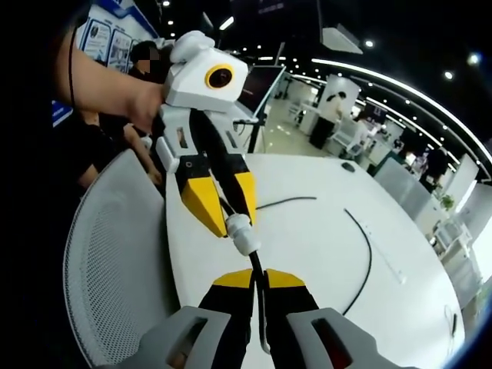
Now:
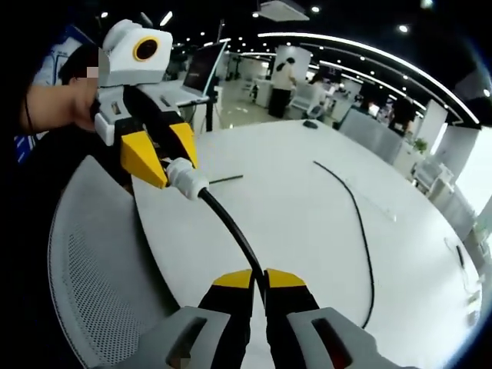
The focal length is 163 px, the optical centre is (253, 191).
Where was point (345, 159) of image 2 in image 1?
[373, 210]
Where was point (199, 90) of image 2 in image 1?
[250, 109]
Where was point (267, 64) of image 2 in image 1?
[316, 90]
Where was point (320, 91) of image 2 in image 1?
[363, 129]
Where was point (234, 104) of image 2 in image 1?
[278, 124]
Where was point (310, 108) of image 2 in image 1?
[350, 146]
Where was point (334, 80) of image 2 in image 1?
[377, 120]
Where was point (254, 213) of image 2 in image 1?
[277, 249]
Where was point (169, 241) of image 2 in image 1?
[190, 254]
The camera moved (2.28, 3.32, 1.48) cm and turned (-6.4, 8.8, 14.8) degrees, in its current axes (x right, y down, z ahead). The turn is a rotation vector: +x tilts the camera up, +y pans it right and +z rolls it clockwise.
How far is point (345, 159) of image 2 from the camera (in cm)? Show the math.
In image 1: (373, 210)
Lens distortion: too large to triangulate
Depth by eye: about 65.4 cm
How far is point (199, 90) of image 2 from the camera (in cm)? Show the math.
In image 1: (250, 109)
Lens distortion: too large to triangulate
Depth by eye: about 52.5 cm
